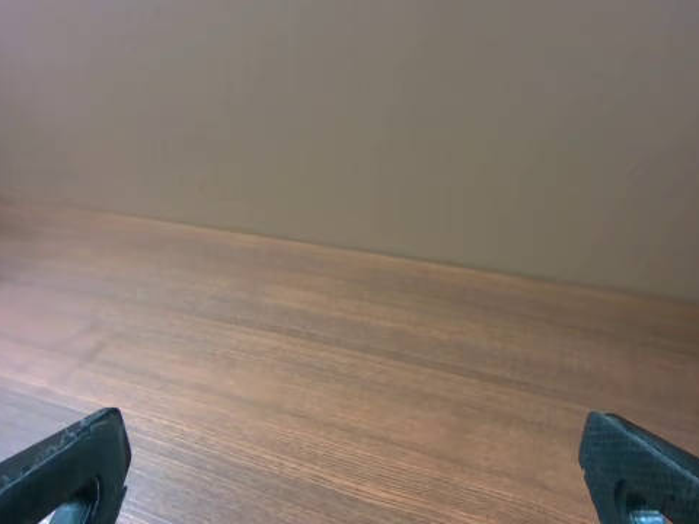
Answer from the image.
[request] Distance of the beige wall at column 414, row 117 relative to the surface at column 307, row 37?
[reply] About 16.1 cm.
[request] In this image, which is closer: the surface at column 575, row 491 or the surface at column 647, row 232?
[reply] The surface at column 575, row 491.
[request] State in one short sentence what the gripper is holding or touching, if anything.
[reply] The gripper isn't holding anything.
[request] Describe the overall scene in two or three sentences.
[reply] A brown wood-grain surface stretches across the lower part of the view, meeting a plain grey-beige vertical surface behind it. Two dark gripper fingers reach in from the bottom left and bottom right corners. The surface between them is otherwise bare.
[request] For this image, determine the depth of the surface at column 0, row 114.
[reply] About 79.6 cm.
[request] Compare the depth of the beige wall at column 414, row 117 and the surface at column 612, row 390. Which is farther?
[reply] The beige wall at column 414, row 117.
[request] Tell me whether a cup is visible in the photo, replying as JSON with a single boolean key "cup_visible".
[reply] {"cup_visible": false}
